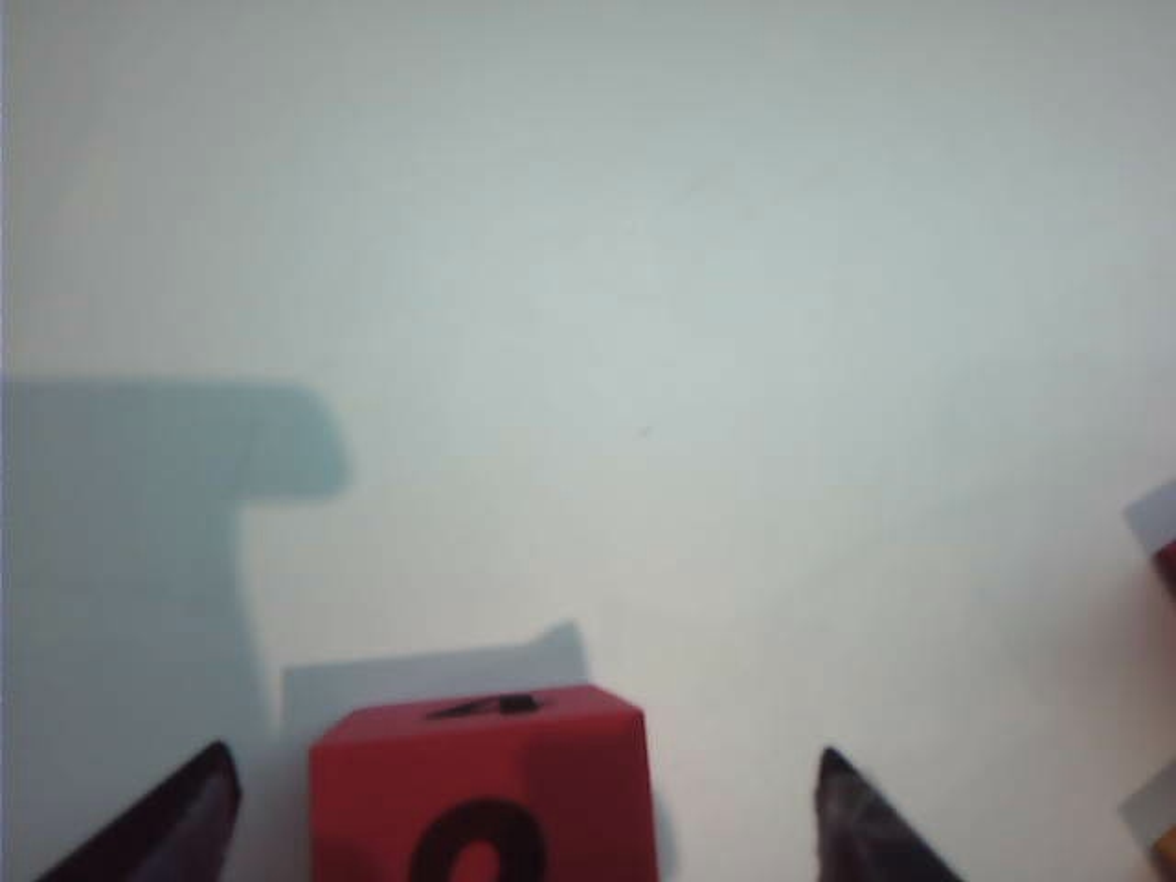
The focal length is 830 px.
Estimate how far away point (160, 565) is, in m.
0.169
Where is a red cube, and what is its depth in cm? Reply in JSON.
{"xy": [500, 789], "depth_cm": 12.4}
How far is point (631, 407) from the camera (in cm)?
19.4
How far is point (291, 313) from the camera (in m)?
0.185
